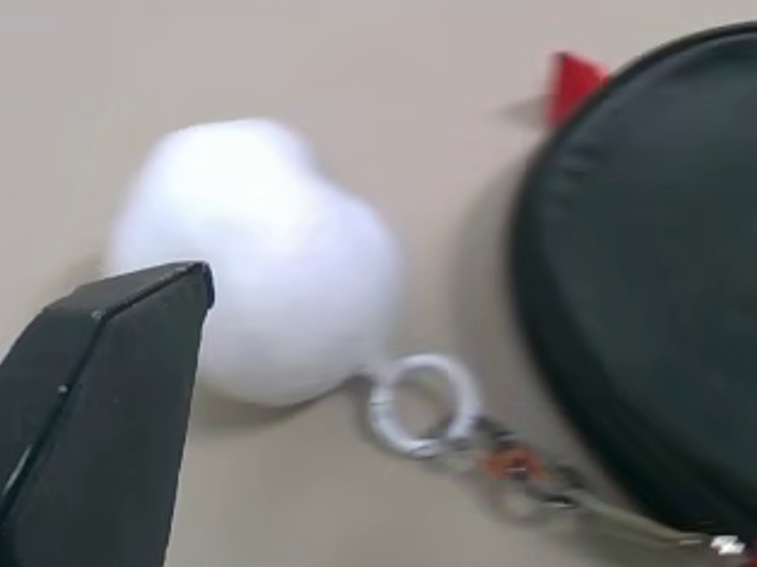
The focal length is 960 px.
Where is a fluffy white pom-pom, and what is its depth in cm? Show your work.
Pixel: (232, 196)
Edges: (160, 142), (351, 375)
Span in pixels = √((351 - 160)² + (375 - 142)²) = 301 px
True span ≈ 6.1 cm
Distance = focal length · true span / span in pixels = 960 · 6.1 / 301 = 19.5 cm
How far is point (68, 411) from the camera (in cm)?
6.7
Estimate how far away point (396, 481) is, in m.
0.185
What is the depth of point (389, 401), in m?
0.200
